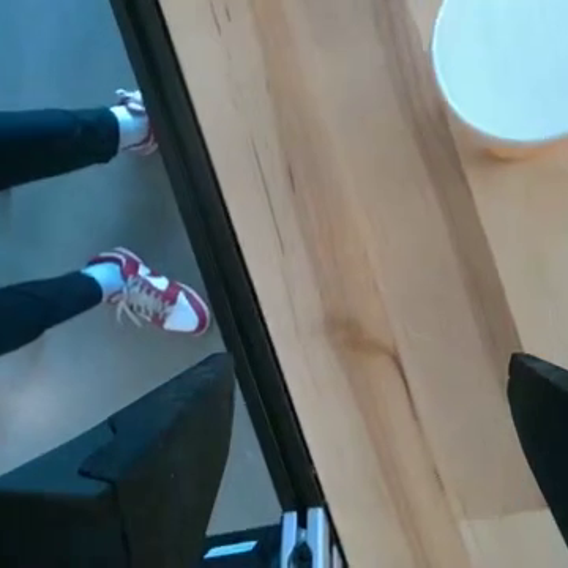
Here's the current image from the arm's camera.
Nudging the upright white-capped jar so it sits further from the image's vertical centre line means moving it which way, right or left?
right

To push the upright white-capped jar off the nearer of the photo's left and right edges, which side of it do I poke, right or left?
left

